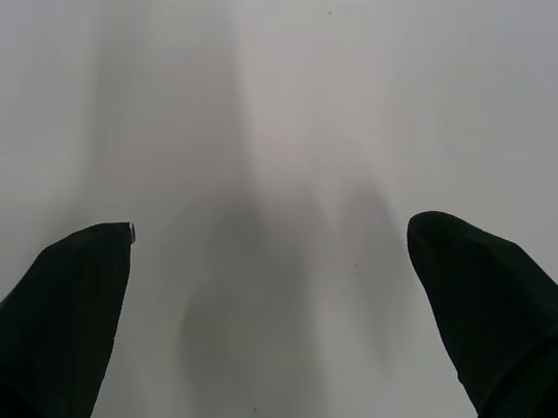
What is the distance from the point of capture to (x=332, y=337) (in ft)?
0.399

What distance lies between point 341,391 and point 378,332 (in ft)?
0.066

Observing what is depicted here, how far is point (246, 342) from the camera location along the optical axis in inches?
4.67

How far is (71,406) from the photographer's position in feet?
0.212

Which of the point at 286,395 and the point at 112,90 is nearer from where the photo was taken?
the point at 286,395

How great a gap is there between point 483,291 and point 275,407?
69mm

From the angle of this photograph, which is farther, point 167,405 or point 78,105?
point 78,105

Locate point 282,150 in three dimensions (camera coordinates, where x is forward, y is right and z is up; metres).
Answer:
(0.142, 0.001, 0.020)

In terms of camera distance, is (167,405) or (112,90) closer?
(167,405)

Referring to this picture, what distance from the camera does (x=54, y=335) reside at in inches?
2.37

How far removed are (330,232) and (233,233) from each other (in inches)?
1.24

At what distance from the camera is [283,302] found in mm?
124

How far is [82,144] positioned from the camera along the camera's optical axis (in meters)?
0.135

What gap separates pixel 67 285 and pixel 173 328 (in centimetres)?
5.5

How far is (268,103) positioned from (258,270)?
62 mm

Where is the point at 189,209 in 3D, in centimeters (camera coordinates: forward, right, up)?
(13.0, -2.9, 0.0)

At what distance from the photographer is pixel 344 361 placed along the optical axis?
0.391 ft

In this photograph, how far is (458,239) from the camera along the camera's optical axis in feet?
0.266

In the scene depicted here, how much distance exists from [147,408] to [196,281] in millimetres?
36

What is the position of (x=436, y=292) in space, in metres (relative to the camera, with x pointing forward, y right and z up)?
(0.088, 0.033, -0.018)

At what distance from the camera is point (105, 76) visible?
14.6cm
